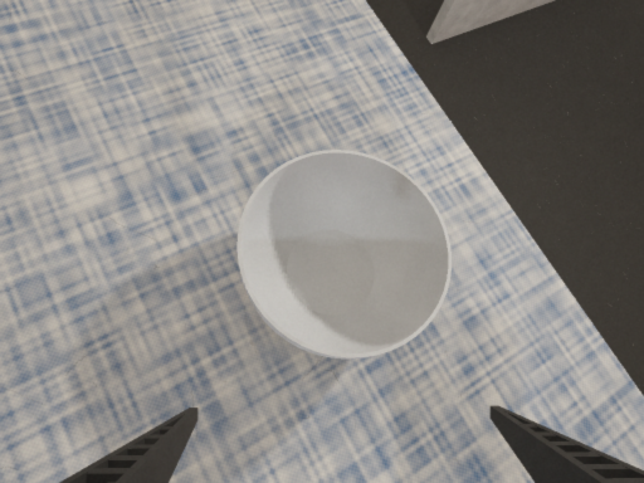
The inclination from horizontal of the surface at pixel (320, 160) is 86 deg.
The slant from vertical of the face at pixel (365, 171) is 9 deg.
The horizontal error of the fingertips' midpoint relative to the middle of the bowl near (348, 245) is 8cm.
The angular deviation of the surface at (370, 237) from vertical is 56 deg.
